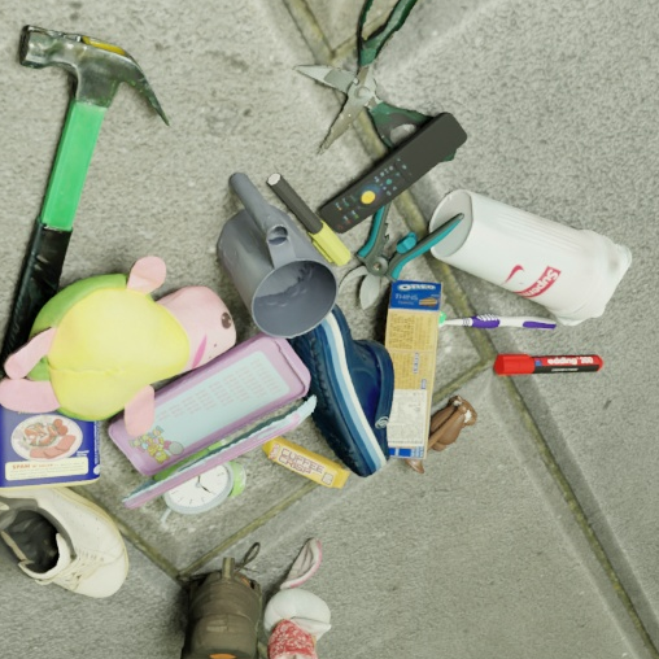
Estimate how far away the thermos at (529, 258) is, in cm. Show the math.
Edge pixels: (438, 204), (612, 296)
True span across the view ≈ 20.2 cm
Span in the image = √((612 - 438)² + (296 - 204)²) = 197 px
Focal length ≈ 1190 px
Distance from the camera = focal length · true span / span in the image = 1190 · 20.2 / 197 = 122.0 cm
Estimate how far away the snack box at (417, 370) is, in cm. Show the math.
Edge pixels: (418, 280), (398, 457)
True span across the view ≈ 19.1 cm
Span in the image = √((418 - 398)² + (457 - 280)²) = 178 px
Distance from the camera = focal length · true span / span in the image = 1190 · 19.1 / 178 = 127.7 cm
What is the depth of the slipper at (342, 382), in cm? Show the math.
Edge pixels: (332, 308), (378, 470)
True span across the view ≈ 17.3 cm
Span in the image = √((378 - 332)² + (470 - 308)²) = 168 px
Distance from the camera = focal length · true span / span in the image = 1190 · 17.3 / 168 = 122.5 cm
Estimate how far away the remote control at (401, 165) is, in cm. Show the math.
Edge pixels: (331, 226), (459, 123)
True span across the view ≈ 15.4 cm
Span in the image = √((459 - 331)² + (226 - 123)²) = 164 px
Distance from the camera = focal length · true span / span in the image = 1190 · 15.4 / 164 = 111.7 cm
